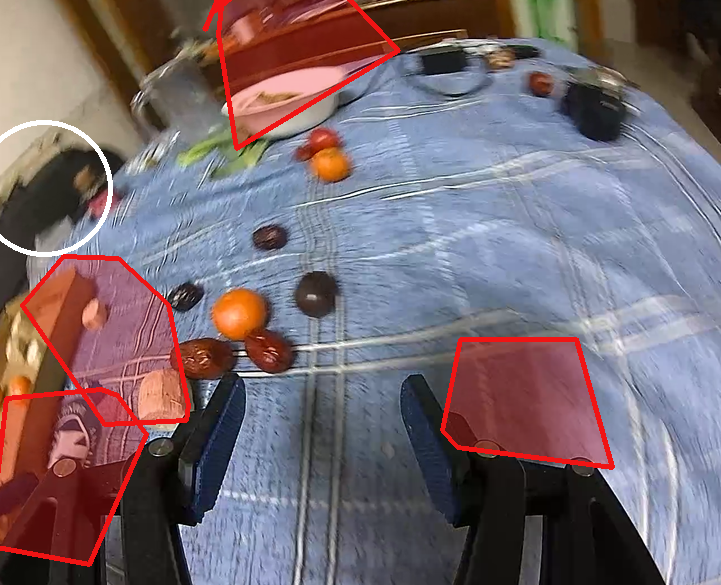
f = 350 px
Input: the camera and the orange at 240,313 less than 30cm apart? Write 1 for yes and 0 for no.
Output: 1
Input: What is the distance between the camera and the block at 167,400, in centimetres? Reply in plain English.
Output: The camera is separated from the block at 167,400 by 16.4cm.
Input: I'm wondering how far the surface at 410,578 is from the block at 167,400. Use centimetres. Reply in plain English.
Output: In the real scene, the block at 167,400 and the surface at 410,578 are separated by 15.5cm, point to point.
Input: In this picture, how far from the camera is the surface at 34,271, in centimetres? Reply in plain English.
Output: The surface at 34,271 has a depth from the camera of 58.8cm.
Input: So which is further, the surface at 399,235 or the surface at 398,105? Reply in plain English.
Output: Given the surface at 399,235 and the surface at 398,105, the farther one from the lens is the surface at 398,105.
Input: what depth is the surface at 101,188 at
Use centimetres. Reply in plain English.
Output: The surface at 101,188 is at a depth of 40.7cm.
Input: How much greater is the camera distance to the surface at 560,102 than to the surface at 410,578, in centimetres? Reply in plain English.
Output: Relative to the camera, the surface at 560,102 is deeper than the surface at 410,578 by 17.2cm.
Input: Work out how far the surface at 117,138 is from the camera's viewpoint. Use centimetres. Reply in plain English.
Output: The camera is separated from the surface at 117,138 by 124.9cm.
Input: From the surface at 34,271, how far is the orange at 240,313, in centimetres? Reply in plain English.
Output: Taking depth into account, the surface at 34,271 and the orange at 240,313 are 85.7cm apart.
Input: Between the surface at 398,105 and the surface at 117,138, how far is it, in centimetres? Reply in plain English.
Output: Measured in 3D, the distance from the surface at 117,138 to the surface at 398,105 is 160.7cm.
